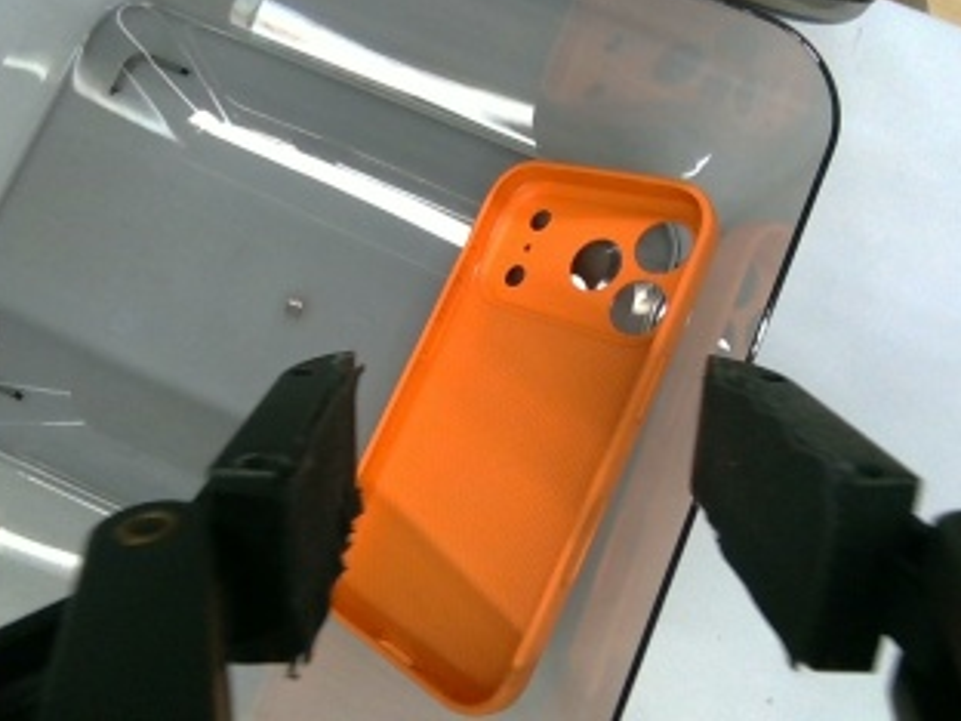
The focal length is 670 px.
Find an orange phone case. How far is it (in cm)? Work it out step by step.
Location: (534, 445)
Edges: (402, 668), (623, 173)
Size in the image = √((623 - 402)² + (668 - 173)²) = 542 px
Physical size ≈ 15.4 cm
Depth = focal length · physical size / size in the image = 670 · 15.4 / 542 = 19.0 cm
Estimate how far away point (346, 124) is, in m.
0.234
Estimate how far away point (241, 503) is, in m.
0.070
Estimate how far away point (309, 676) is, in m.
0.212
